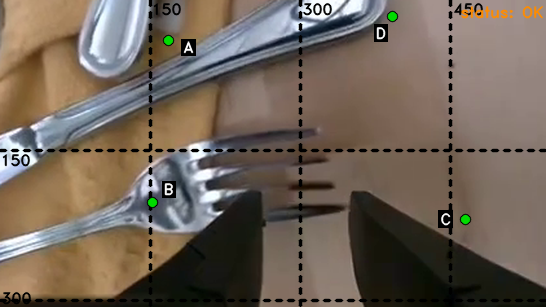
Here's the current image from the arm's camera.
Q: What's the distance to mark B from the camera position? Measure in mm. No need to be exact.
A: It's roughly 133mm from the lens.
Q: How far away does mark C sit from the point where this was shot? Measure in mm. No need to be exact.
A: 117mm.
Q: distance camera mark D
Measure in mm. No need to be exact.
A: Its depth is about 115mm.
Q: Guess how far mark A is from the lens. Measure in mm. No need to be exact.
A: It's about 126mm away.
